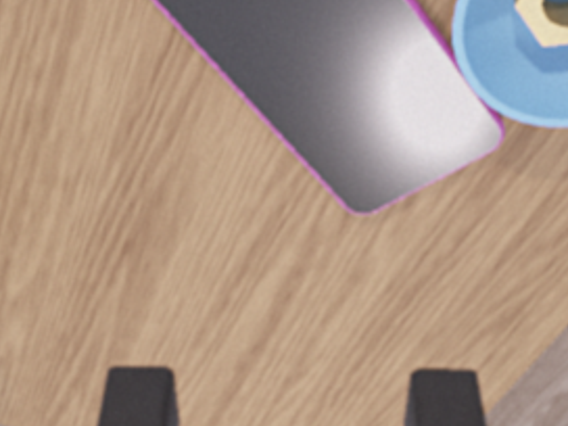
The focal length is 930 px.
Pick the nearer of the phone seen at (305,17) and the surface at (101,351).
phone seen at (305,17)
Check whether the distance from the camera to the surface at (506,360) exceeds 21 cm. (Y/N)
Y
Quick one: the surface at (172,347) or the surface at (15,72), which is farther out from the camera?
surface at (172,347)
What's the z-distance of the surface at (376,364) from the camera? Give it in cm. Just the number.
46.1
what is distance between the surface at (376,364) and the phone seen at (305,17)
Give it in cm. Just the number.
20.0
